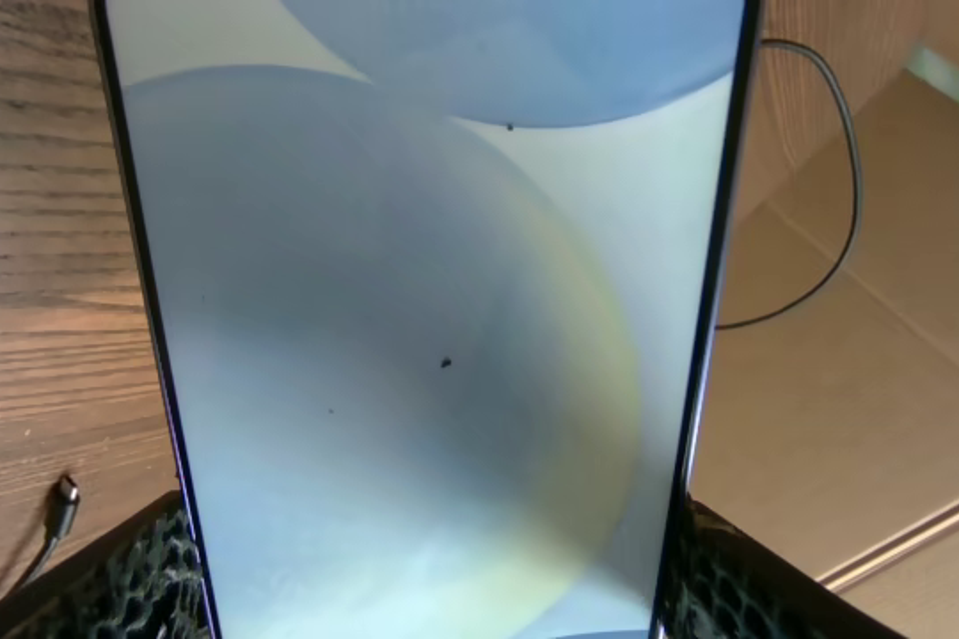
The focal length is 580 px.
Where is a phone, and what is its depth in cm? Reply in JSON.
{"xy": [428, 171], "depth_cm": 7.0}
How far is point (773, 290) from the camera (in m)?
0.803
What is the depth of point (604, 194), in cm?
7.1
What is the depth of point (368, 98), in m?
0.067
